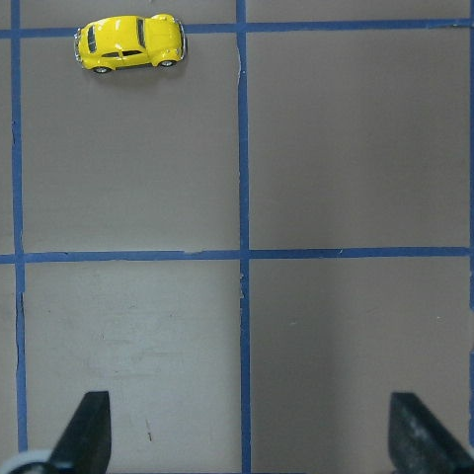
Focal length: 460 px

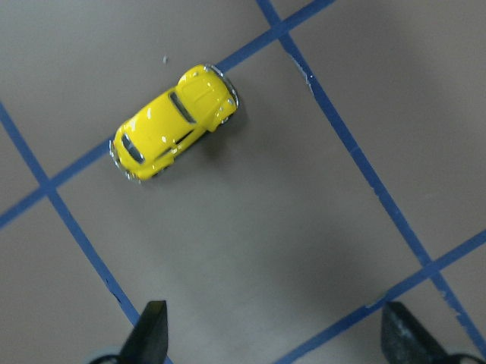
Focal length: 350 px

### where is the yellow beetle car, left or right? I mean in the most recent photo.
Left.

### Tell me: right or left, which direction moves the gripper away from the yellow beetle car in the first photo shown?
Right.

